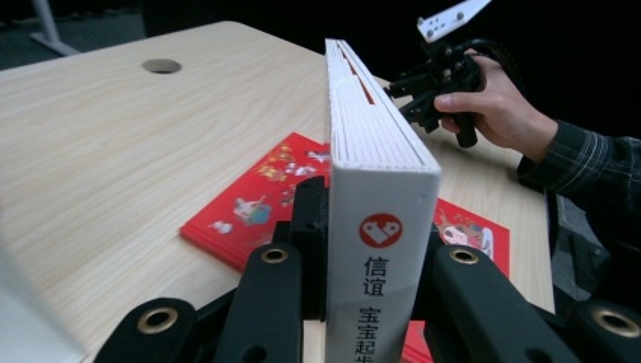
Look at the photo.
What's the distance between the spot at (x=106, y=29) and the spot at (x=418, y=315) in centimeters?
258.6
What's the distance between the spot at (x=313, y=257) and the spot at (x=14, y=197) in centimeters?
28.5
What's the distance between the spot at (x=201, y=70) and the spot at (x=130, y=167) in centimeters?
22.1
Depth of the spot at (x=230, y=123) from the viewer in centimeters?
37.7
Is the spot at (x=418, y=315) at less than 4 centimetres from the camera? True or false?
False
The spot at (x=14, y=197) and the spot at (x=130, y=167): which of them is farther from the lens?
spot at (x=130, y=167)
What's the range from the camera to the spot at (x=201, y=70) in centimeters?
46.1
